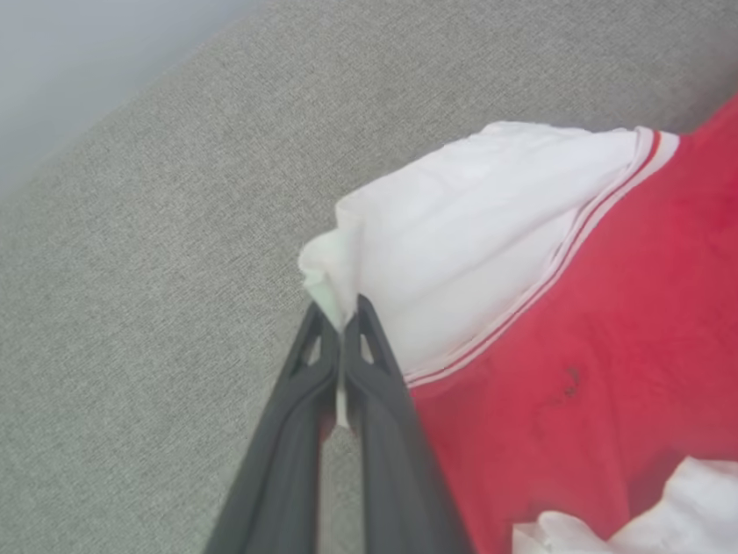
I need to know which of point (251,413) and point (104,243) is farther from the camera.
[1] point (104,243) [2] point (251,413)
1
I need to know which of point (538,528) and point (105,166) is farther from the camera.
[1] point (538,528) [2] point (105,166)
2
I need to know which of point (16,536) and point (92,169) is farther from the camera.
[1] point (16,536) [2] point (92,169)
2
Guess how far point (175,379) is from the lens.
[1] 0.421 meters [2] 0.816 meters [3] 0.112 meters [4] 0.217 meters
4
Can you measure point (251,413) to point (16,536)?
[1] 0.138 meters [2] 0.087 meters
1
